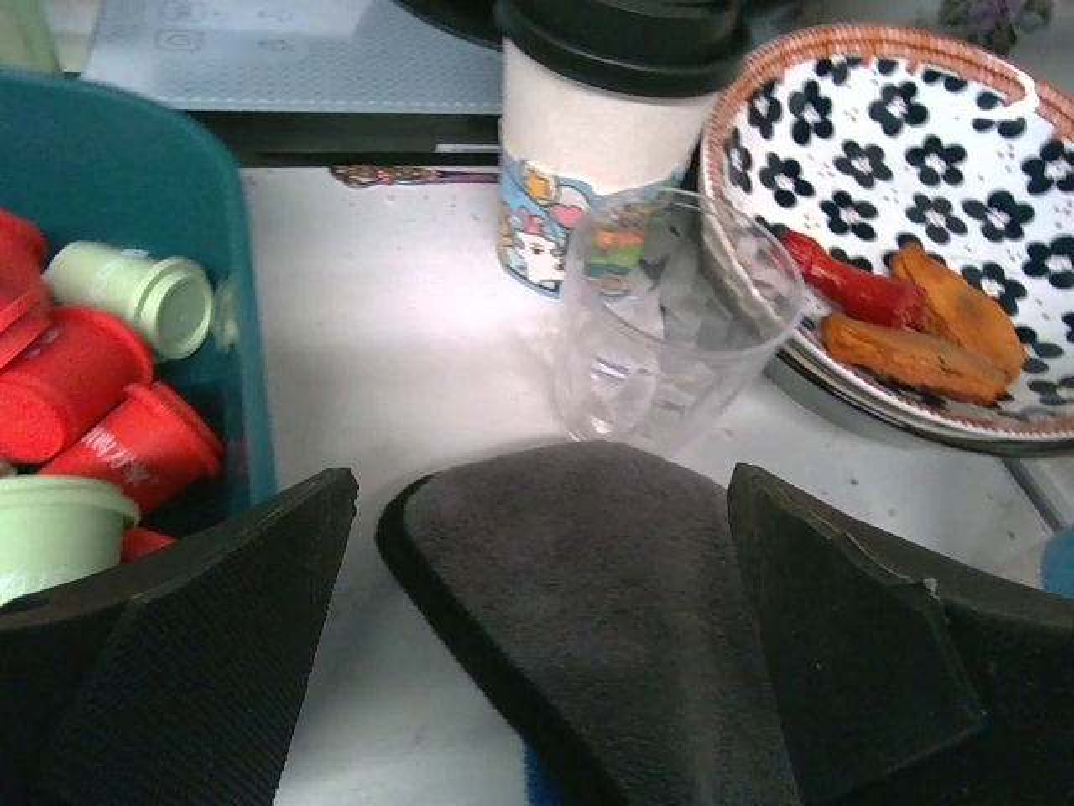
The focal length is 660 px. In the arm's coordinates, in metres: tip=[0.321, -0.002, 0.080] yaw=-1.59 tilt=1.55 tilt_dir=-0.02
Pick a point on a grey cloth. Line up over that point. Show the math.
Grey cloth: at (573, 570)
Going straight down, the gripper lands at: (504, 545)
Error right in the image ≈ 0.017 m
Error up in the image ≈ -0.010 m
Image right, in the arm's axes = (cos(yaw), sin(yaw)) = (cos(-1.59), sin(-1.59)) = (-0.019, -1.000)
Image up, in the arm's axes = (-sin(yaw), cos(yaw)) = (1.000, -0.019)
Move = error right × image right + error up × image up = 0.017 × (-0.019, -1.000) + (-0.010) × (1.000, -0.019) = (-0.010, -0.017) m
Target = tip + move = (0.321, -0.002) + (-0.010, -0.017) = (0.311, -0.019) m
Distance to move = √((-0.010)² + (-0.017)²) = 0.01972 m
Lined up to begin with (within 0.02 m)? 0.01972 < 0.02, so yes
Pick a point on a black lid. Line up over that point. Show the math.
Black lid: at (658, 49)
Going straight down, the gripper lands at: (504, 545)
Error right in the image ≈ 0.035 m
Error up in the image ≈ 0.131 m
Image right, in the arm's axes = (cos(yaw), sin(yaw)) = (cos(-1.59), sin(-1.59)) = (-0.019, -1.000)
Image up, in the arm's axes = (-sin(yaw), cos(yaw)) = (1.000, -0.019)
Move = error right × image right + error up × image up = 0.035 × (-0.019, -1.000) + 0.131 × (1.000, -0.019) = (0.130, -0.037) m
Target = tip + move = (0.321, -0.002) + (0.130, -0.037) = (0.451, -0.039) m
Distance to move = √(0.130² + (-0.037)²) = 0.135 m
Lined up to begin with (within 0.02 m)? 0.135 ≥ 0.02, so no
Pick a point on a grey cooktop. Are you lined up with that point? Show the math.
Grey cooktop: at (192, 54)
Going straight down, the gripper lands at: (504, 545)
Error right in the image ≈ -0.140 m
Error up in the image ≈ 0.205 m
Image right, in the arm's axes = (cos(yaw), sin(yaw)) = (cos(-1.59), sin(-1.59)) = (-0.019, -1.000)
Image up, in the arm's axes = (-sin(yaw), cos(yaw)) = (1.000, -0.019)
Move = error right × image right + error up × image up = -0.140 × (-0.019, -1.000) + 0.205 × (1.000, -0.019) = (0.208, 0.136) m
Target = tip + move = (0.321, -0.002) + (0.208, 0.136) = (0.529, 0.134) m
Distance to move = √(0.208² + 0.136²) = 0.249 m
Lined up (within 0.02 m)? 0.249 ≥ 0.02, so no
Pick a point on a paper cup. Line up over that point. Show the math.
Paper cup: at (161, 298)
Going straight down, the gripper lands at: (504, 545)
Error right in the image ≈ -0.117 m
Error up in the image ≈ 0.085 m
Image right, in the arm's axes = (cos(yaw), sin(yaw)) = (cos(-1.59), sin(-1.59)) = (-0.019, -1.000)
Image up, in the arm's axes = (-sin(yaw), cos(yaw)) = (1.000, -0.019)
Move = error right × image right + error up × image up = -0.117 × (-0.019, -1.000) + 0.085 × (1.000, -0.019) = (0.087, 0.115) m
Target = tip + move = (0.321, -0.002) + (0.087, 0.115) = (0.408, 0.113) m
Distance to move = √(0.087² + 0.115²) = 0.144 m
Lined up to begin with (within 0.02 m)? 0.144 ≥ 0.02, so no
